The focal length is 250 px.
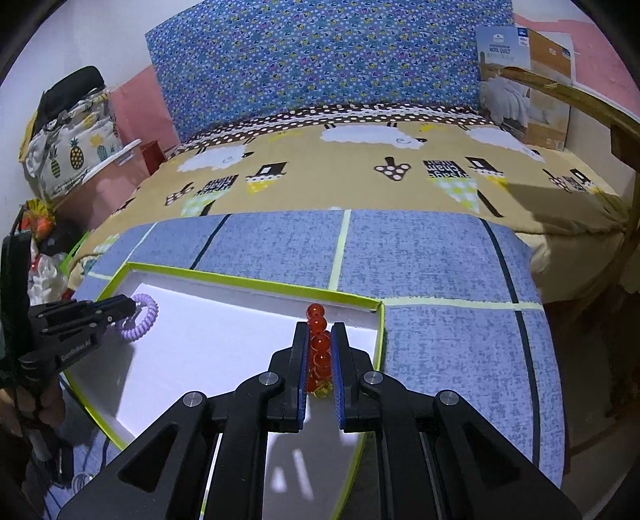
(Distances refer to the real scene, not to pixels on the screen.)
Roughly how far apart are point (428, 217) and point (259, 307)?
190 millimetres

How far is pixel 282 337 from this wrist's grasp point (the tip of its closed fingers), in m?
0.052

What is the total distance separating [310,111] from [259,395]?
122.0cm

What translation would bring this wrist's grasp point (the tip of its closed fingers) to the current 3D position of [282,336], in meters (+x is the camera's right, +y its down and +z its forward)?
(-0.027, 0.012, 0.043)

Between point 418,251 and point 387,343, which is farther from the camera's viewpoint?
point 418,251

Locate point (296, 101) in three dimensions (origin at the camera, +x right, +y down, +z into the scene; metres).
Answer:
(-0.108, -0.826, 1.009)

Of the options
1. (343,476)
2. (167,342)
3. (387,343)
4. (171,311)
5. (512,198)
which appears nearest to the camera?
(343,476)

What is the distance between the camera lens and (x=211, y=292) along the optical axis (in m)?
0.198

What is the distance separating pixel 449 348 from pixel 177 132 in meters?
1.599

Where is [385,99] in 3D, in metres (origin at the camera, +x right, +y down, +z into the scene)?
(0.326, -0.818, 0.958)

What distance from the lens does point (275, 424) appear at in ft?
0.200

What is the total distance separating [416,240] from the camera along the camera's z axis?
21.9 cm

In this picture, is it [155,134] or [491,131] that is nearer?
[491,131]

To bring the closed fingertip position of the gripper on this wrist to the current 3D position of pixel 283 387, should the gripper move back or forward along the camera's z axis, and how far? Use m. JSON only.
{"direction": "back", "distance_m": 0.057}

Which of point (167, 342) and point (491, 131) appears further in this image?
point (491, 131)

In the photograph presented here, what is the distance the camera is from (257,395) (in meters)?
0.066

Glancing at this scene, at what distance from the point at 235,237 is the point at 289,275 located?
96 mm

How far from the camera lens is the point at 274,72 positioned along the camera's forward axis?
2.941ft

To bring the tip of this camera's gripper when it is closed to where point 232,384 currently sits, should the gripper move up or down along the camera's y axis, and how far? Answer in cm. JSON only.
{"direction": "down", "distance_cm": 4.3}

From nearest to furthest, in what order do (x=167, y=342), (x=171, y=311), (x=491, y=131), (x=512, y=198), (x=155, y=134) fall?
(x=167, y=342)
(x=171, y=311)
(x=512, y=198)
(x=491, y=131)
(x=155, y=134)

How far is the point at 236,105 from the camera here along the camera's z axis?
102.4 centimetres

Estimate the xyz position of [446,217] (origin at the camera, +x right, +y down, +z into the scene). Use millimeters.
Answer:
(138, -56, 236)

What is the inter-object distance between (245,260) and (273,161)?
1.597 feet

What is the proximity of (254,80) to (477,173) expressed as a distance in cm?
109.7

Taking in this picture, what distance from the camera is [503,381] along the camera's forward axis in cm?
11.5

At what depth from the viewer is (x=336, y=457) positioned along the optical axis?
11.0 centimetres

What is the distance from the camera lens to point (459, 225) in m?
0.224
